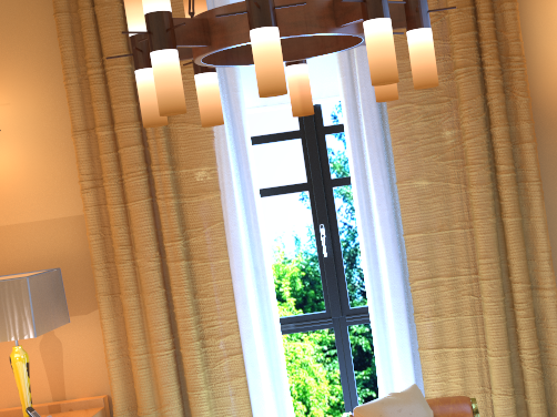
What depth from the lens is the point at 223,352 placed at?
5.30 meters

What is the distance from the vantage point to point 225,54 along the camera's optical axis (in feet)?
12.0

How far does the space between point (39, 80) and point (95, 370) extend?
162cm

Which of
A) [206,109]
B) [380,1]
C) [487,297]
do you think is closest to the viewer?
[380,1]

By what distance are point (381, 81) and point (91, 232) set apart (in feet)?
8.71

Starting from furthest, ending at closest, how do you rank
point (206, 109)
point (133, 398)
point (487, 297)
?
1. point (133, 398)
2. point (487, 297)
3. point (206, 109)

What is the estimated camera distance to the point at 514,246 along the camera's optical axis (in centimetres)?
502

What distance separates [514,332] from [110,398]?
2.25 meters

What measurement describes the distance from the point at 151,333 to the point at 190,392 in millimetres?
374

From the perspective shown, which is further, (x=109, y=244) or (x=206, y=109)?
(x=109, y=244)

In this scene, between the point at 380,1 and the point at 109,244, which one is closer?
the point at 380,1

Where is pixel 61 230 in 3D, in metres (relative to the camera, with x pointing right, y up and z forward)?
(-1.18, -0.12, 5.53)

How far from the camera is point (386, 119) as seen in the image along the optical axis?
524cm

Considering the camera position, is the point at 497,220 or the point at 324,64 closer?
the point at 497,220

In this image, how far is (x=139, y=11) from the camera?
3473mm

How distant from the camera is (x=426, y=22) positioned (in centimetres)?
337

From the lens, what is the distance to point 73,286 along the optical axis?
18.2 ft

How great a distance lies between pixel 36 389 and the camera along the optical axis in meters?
5.58

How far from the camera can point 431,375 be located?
204 inches

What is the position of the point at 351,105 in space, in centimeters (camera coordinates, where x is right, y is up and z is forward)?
(39, 54, 522)

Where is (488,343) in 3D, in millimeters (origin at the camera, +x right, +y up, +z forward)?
(1103, -708, 5075)

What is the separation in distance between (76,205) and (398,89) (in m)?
1.88

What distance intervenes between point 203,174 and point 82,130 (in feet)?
2.20
